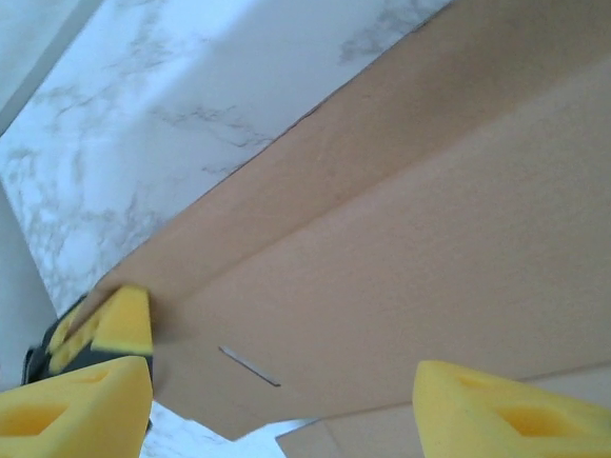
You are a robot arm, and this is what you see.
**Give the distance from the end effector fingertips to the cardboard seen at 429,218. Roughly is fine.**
About 11 centimeters straight-line.

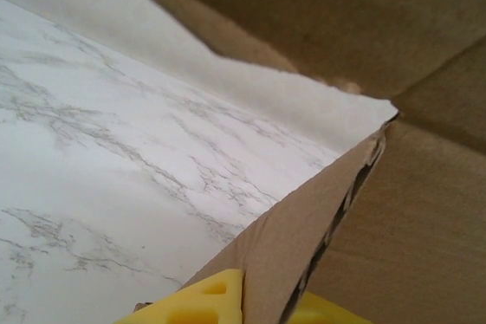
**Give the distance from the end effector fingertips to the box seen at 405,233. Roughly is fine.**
About 5 centimeters straight-line.

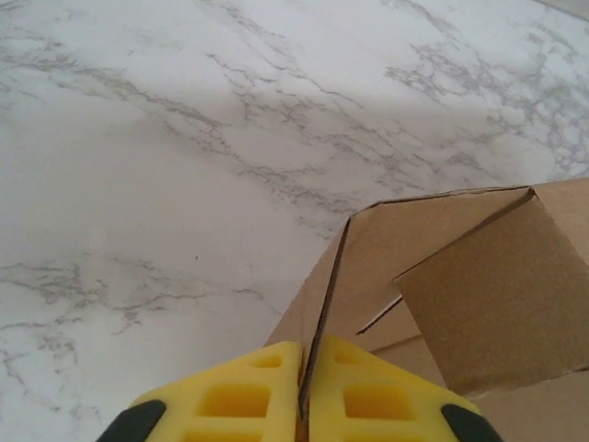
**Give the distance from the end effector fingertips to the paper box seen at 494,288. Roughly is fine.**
About 6 centimeters straight-line.

